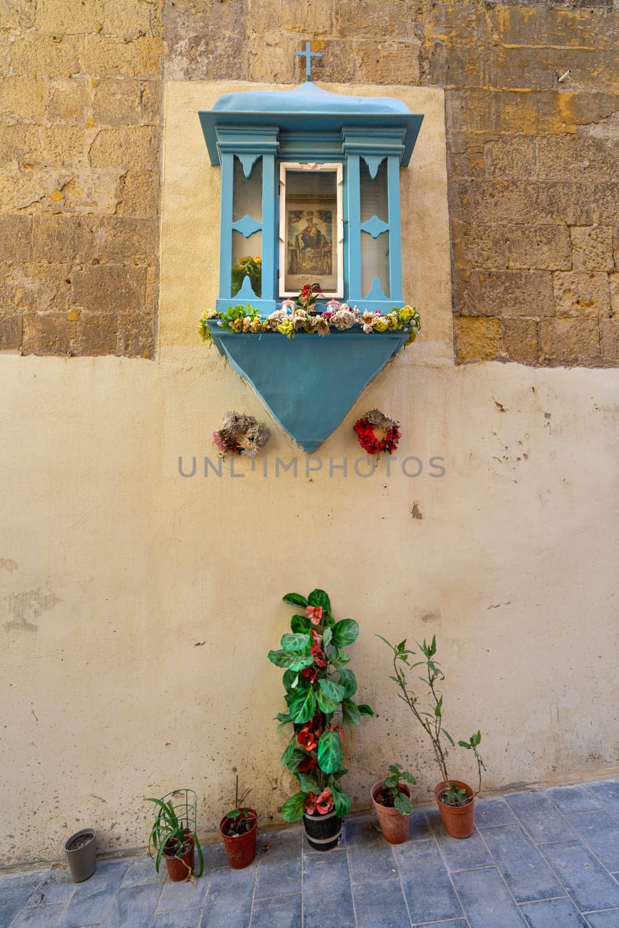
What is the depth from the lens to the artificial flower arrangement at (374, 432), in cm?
228.7
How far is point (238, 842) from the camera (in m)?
1.971
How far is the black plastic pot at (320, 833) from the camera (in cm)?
201.6
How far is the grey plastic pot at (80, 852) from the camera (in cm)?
201.6
